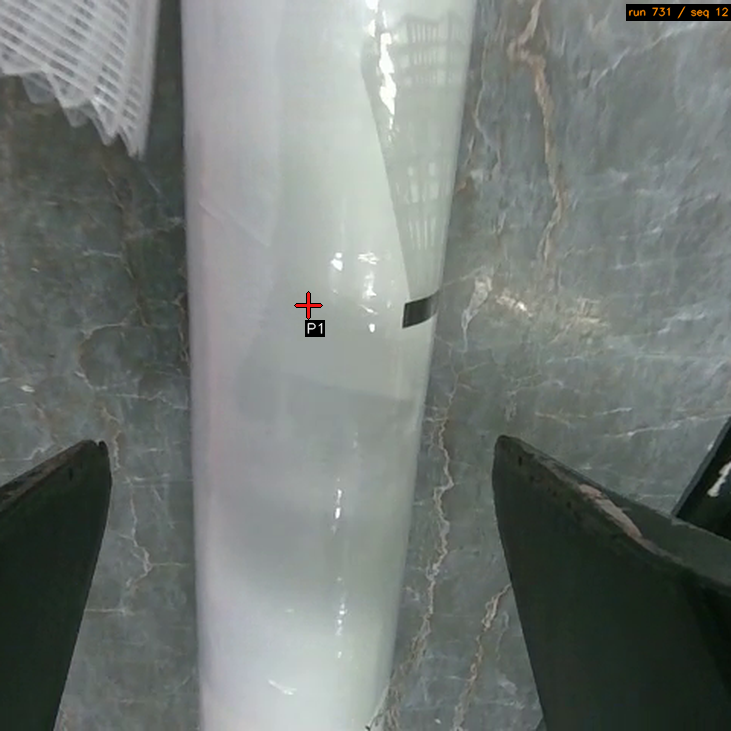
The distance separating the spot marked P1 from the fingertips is three centimetres.
